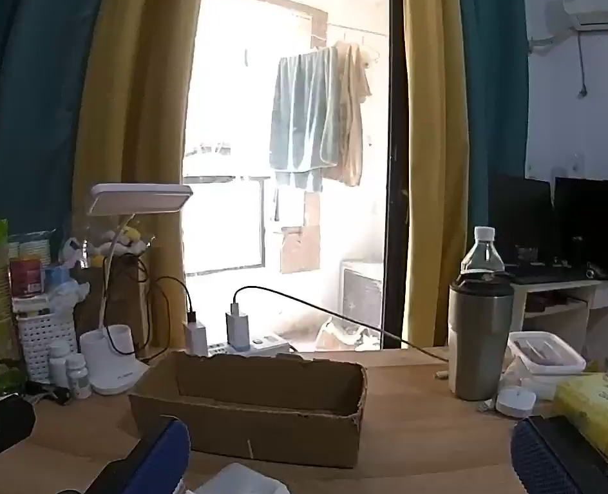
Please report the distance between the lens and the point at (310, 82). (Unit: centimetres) 187
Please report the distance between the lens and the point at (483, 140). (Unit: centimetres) 117
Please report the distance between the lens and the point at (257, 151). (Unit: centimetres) 212
